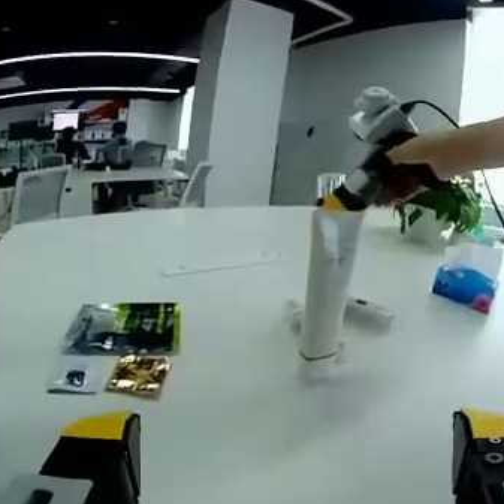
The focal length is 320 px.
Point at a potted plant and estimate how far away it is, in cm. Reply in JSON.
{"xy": [447, 205], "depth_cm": 94.5}
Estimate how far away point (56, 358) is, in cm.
28.6
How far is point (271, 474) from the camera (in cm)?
22.0
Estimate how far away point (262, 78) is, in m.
2.697
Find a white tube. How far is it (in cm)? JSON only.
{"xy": [334, 231], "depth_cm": 28.4}
